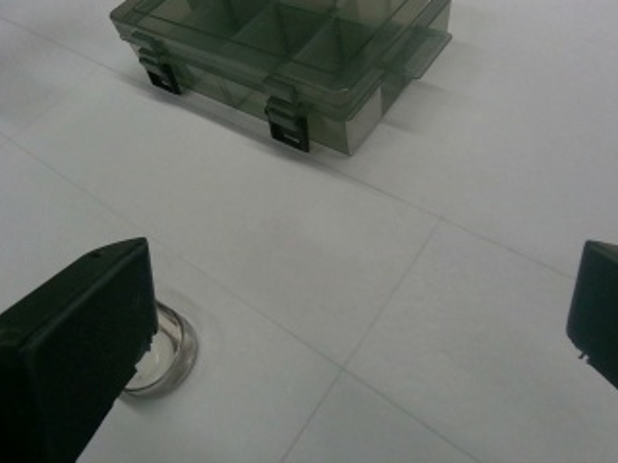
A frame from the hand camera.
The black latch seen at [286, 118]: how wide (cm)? I'd say 2.7cm.
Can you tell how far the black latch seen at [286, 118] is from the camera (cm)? About 23.6cm from the camera.
